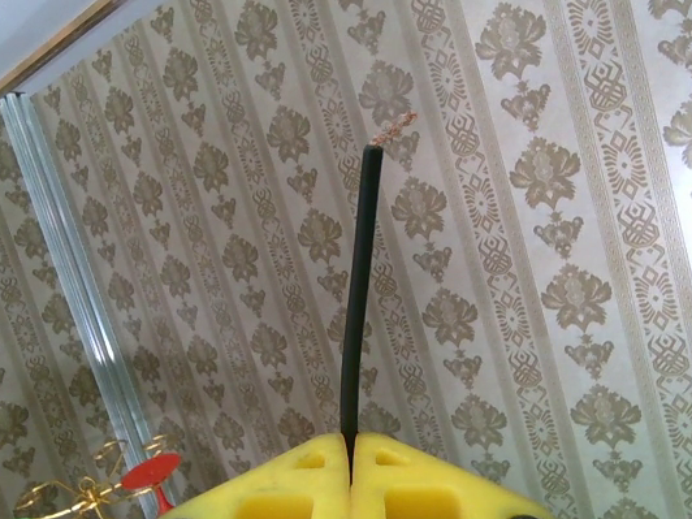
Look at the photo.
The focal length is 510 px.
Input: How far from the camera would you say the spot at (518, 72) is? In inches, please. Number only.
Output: 20.0
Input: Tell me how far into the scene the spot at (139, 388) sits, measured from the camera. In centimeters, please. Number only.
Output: 91.3
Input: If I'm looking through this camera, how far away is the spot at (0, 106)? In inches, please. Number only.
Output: 33.7
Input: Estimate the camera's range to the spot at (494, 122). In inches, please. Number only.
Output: 20.8
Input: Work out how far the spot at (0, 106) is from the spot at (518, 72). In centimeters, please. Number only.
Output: 83.9
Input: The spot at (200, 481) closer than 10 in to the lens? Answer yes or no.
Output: no
